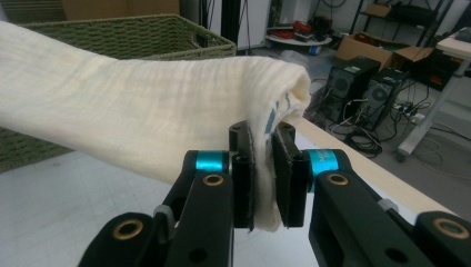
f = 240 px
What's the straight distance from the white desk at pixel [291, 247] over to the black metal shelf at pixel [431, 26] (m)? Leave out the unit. 2.929
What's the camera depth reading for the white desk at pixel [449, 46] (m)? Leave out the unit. 1.030
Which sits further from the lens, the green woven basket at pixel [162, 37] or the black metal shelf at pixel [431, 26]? black metal shelf
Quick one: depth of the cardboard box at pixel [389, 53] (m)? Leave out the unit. 2.142
